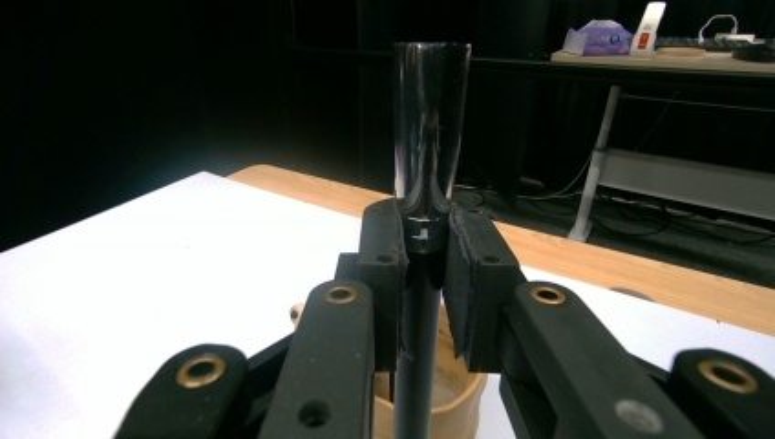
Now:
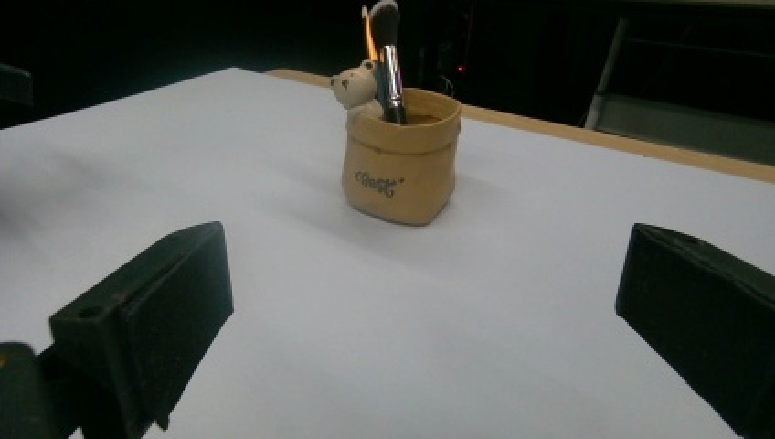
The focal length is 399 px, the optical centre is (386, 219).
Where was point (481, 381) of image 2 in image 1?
out of view
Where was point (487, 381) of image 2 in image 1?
out of view
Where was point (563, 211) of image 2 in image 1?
out of view
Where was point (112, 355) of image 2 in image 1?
on the gripper
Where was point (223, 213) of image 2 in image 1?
out of view
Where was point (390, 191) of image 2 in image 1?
out of view
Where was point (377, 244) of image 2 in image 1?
out of view
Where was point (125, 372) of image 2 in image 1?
on the gripper
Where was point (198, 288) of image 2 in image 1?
on the gripper
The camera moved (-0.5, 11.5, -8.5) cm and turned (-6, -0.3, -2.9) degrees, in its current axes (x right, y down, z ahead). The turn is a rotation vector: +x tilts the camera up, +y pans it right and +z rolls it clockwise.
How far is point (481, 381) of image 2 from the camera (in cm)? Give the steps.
Same point in image 1: out of view, so can't triangulate
Estimated depth: about 18.3 cm
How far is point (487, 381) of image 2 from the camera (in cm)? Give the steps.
Same point in image 1: out of view, so can't triangulate
Estimated depth: about 18.3 cm
